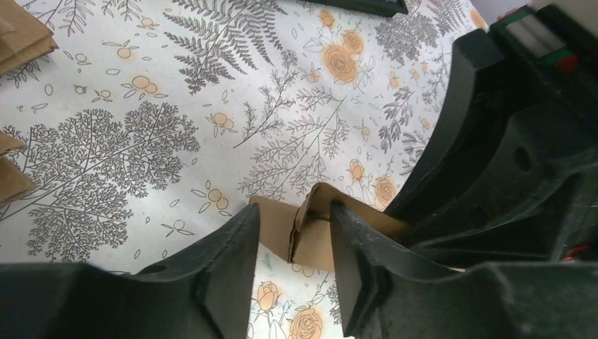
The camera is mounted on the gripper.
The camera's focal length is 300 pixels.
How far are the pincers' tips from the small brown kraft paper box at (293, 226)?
0.5 inches.
